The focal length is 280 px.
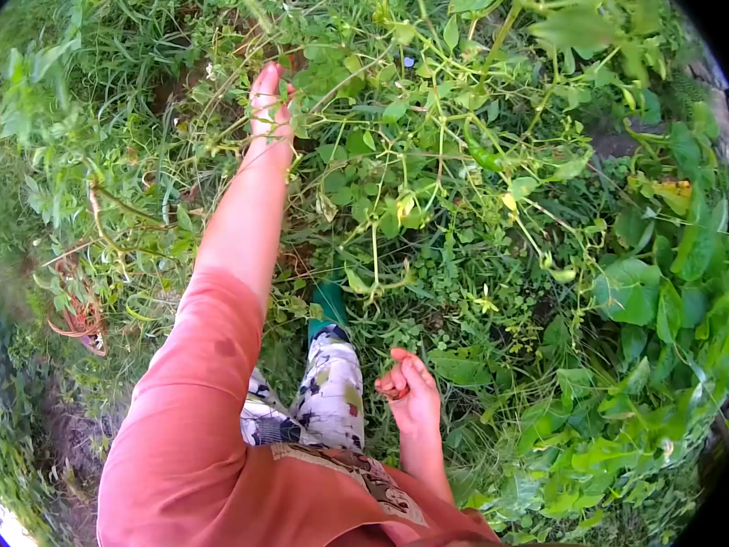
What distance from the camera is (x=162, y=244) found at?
264mm

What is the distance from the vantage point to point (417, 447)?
1.097 feet

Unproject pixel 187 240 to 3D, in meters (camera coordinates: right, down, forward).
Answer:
(-0.184, -0.035, 0.249)

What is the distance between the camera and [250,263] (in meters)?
0.275

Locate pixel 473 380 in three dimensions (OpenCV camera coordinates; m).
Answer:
(0.268, 0.257, 0.610)

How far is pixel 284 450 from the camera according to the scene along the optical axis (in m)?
0.197

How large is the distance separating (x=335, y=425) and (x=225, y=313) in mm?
409

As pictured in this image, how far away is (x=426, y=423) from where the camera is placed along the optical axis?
0.338 m

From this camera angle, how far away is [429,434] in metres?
0.334

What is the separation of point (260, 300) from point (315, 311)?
30.1cm

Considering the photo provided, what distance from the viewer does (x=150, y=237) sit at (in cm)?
25.1

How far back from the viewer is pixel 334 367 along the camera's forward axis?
1.965 feet

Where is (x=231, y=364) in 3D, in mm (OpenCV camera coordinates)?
(-96, 67, 181)

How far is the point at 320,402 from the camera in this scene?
55.2 cm

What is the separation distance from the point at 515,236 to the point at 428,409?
0.528 m

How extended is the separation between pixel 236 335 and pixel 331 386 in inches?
16.41
